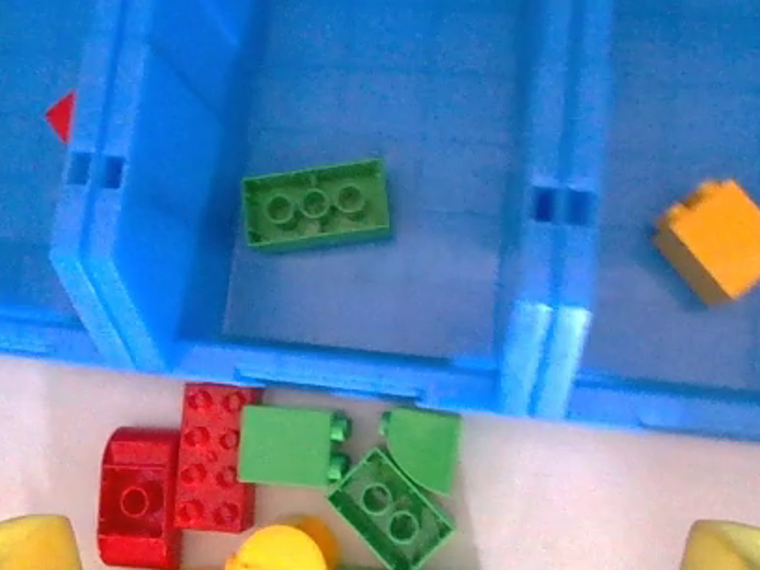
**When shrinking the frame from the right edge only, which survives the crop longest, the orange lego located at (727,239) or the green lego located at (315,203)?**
the green lego

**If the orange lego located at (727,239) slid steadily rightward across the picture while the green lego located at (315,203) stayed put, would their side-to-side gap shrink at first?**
no

